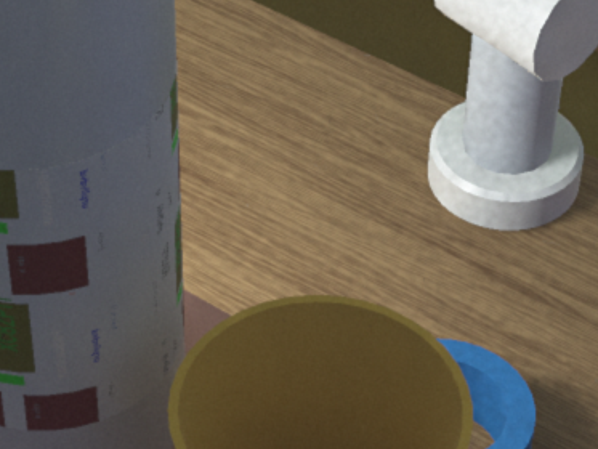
Q: What's the depth to the spot at (513, 103)? (in feet) Format: JSON
A: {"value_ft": 4.5}
Q: Estimate depth: the spot at (480, 183). (in feet) Format: JSON
A: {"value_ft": 4.6}
Q: Which is closest to the camera between the spot at (178, 24) and the spot at (100, 5)? Format: JSON
A: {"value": "spot at (100, 5)"}
Q: Tell me the distance from the viewpoint to the spot at (576, 116). (in feet) Format: JSON
A: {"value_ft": 8.6}
Q: What's the range from the camera to the spot at (476, 42)? (in feet) Format: JSON
A: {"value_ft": 4.4}
Q: What is the distance between the camera and the spot at (448, 117)? (in feet) Format: JSON
A: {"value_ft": 4.7}
